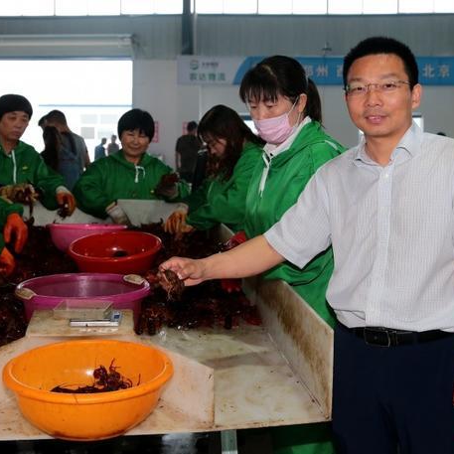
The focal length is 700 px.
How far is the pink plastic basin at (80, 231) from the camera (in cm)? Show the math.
Edges: (48, 227), (126, 227)
True size ≈ 35.3 cm
Size in pixels = 126 - 48 = 78 px
Distance from the camera = focal length · true size / size in pixels = 700 · 35.3 / 78 = 316.8 cm
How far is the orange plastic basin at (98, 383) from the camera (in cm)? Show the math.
Edges: (1, 376), (172, 376)
True size ≈ 37.1 cm
Size in pixels = 172 - 1 = 171 px
Distance from the camera = focal length · true size / size in pixels = 700 · 37.1 / 171 = 151.9 cm
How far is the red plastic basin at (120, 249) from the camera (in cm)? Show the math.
Edges: (69, 246), (158, 253)
True size ≈ 37.0 cm
Size in pixels = √((158 - 69)² + (253 - 246)²) = 89 px
Distance from the camera = focal length · true size / size in pixels = 700 · 37.0 / 89 = 291.0 cm
